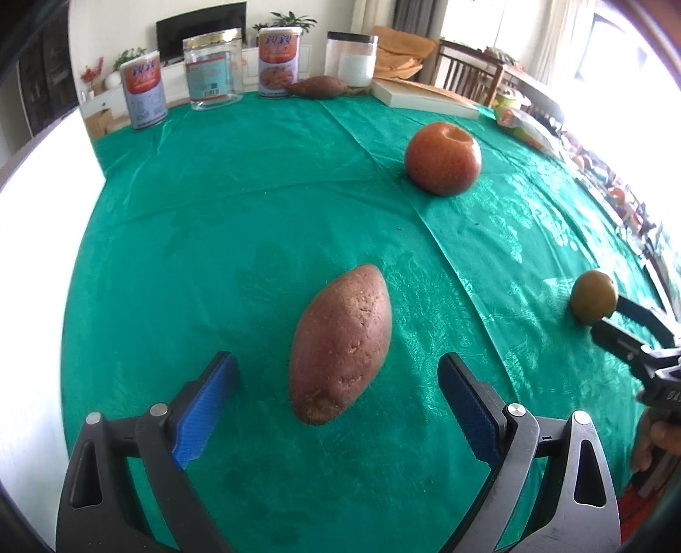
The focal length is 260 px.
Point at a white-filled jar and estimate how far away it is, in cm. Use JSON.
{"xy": [351, 58], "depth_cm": 29.8}
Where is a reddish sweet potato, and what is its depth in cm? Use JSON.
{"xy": [341, 343], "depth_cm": 9.1}
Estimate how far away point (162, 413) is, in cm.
6.3
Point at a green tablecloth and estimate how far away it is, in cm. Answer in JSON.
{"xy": [213, 255], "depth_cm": 14.9}
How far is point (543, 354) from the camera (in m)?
0.13
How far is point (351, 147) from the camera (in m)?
0.24
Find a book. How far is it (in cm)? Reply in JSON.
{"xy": [430, 98], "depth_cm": 34.0}
